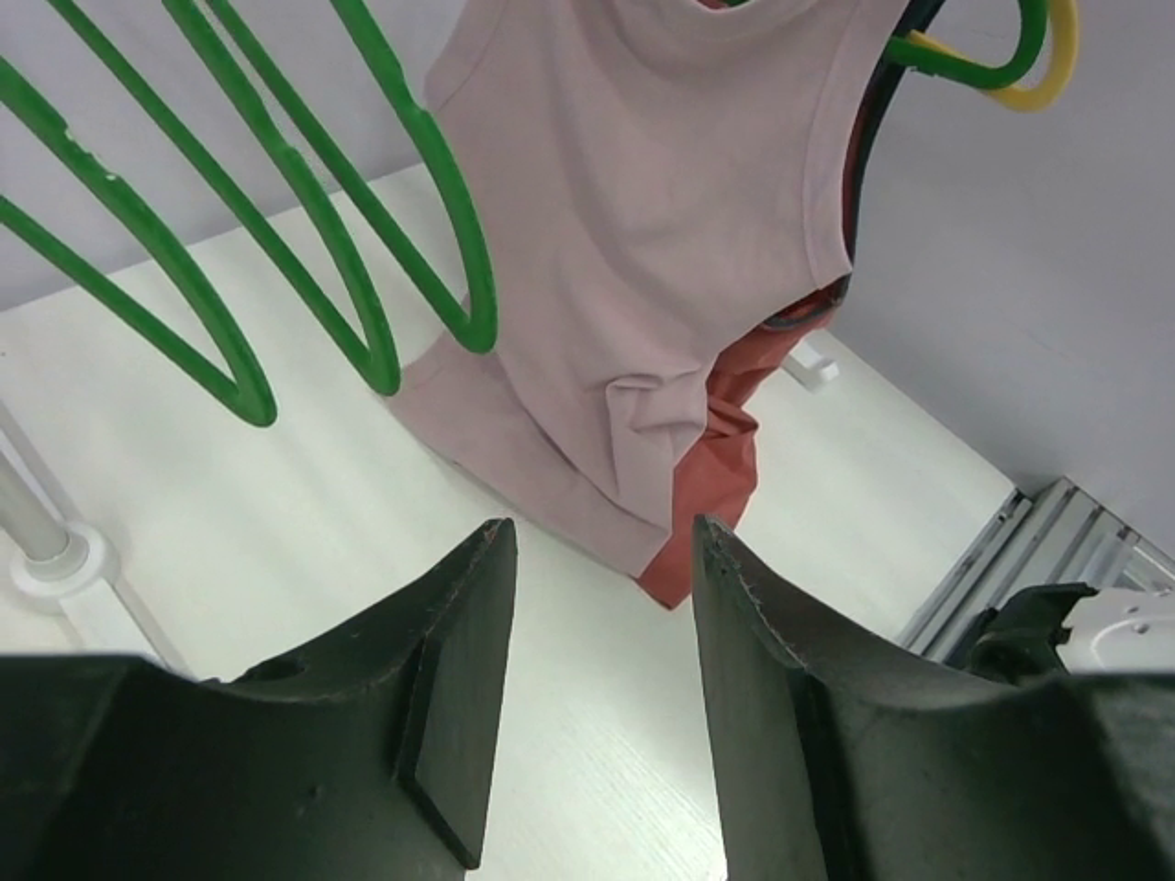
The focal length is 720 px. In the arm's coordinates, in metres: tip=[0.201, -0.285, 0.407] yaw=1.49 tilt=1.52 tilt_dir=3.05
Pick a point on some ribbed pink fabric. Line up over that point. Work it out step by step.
Ribbed pink fabric: pixel (650, 145)
Where the gripper would land: (482, 831)
Error right in the image ≈ 0.054 m
Error up in the image ≈ 0.350 m
Image right, in the arm's axes = (cos(yaw), sin(yaw)) = (cos(1.49), sin(1.49)) = (0.081, 0.997)
Image up, in the arm's axes = (-sin(yaw), cos(yaw)) = (-0.997, 0.081)
Move = error right * image right + error up * image up = 0.054 * (0.081, 0.997) + 0.350 * (-0.997, 0.081) = (-0.345, 0.082) m
Target = tip + move = (0.201, -0.285) + (-0.345, 0.082) = (-0.144, -0.203) m
Distance to move = sqrt((-0.345)^2 + 0.082^2) = 0.355 m
Lined up before the move (within 0.02 m)? 0.355 >= 0.02, so no
